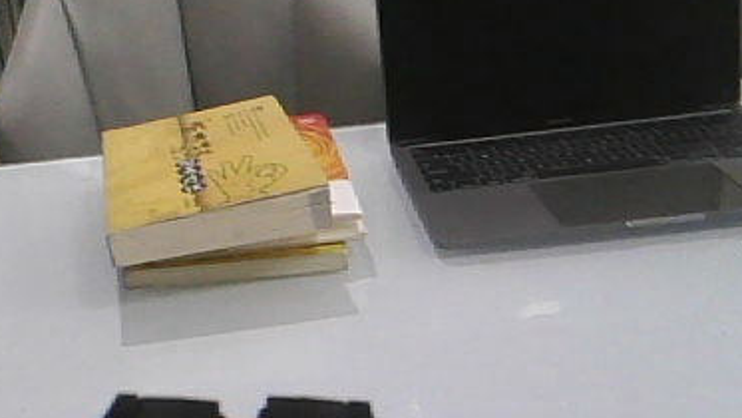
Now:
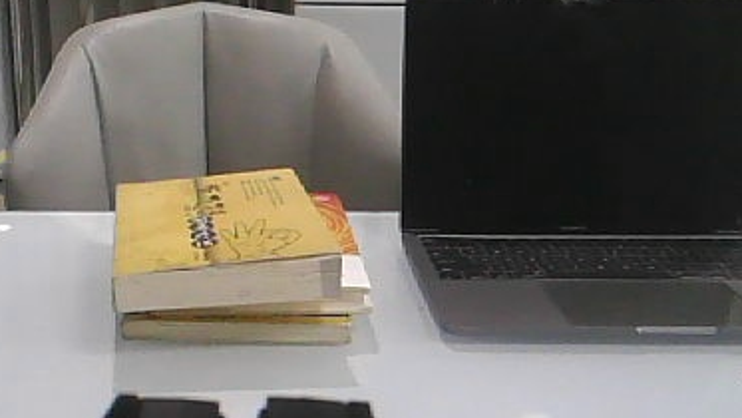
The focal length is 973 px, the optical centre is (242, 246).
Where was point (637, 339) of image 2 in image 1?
[629, 233]
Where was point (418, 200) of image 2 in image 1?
[403, 111]
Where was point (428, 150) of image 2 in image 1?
[408, 59]
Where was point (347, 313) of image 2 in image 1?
[341, 240]
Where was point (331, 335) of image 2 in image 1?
[328, 263]
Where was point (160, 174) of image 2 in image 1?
[145, 109]
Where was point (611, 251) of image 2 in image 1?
[599, 141]
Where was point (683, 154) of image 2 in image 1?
[664, 33]
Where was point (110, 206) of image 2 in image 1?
[99, 149]
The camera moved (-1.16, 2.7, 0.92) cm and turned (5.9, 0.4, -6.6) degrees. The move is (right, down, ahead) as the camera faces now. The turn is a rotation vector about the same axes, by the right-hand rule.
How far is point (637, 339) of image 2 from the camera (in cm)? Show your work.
In image 1: (629, 233)
Lens distortion: small
Corrected for the turn = (629, 233) rotated by (-5.9, -0.4, 6.6) degrees = (617, 378)
Disparity in y = 378 - 339 = 39 px
Pixels from centre = 378 - 246 = 132 px
Depth = (focal length * move down - pixels from centre * move ahead) / disparity = (973 * 2.7 - 132 * 0.92) / 39 = (2627.1 - 121.44) / 39 = 2505.66 / 39 = 64.2 cm
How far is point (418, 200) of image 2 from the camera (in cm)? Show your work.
In image 1: (403, 111)
Lens distortion: small
Corrected for the turn = (403, 111) rotated by (-5.9, -0.4, 6.6) degrees = (403, 231)
Disparity in y = 231 - 200 = 31 px
Pixels from centre = 231 - 246 = -15 px
Depth = (focal length * move down - pixels from centre * move ahead) / disparity = (973 * 2.7 - (-15) * 0.92) / 31 = (2627.1 - (-13.8)) / 31 = 2640.9 / 31 = 85.2 cm
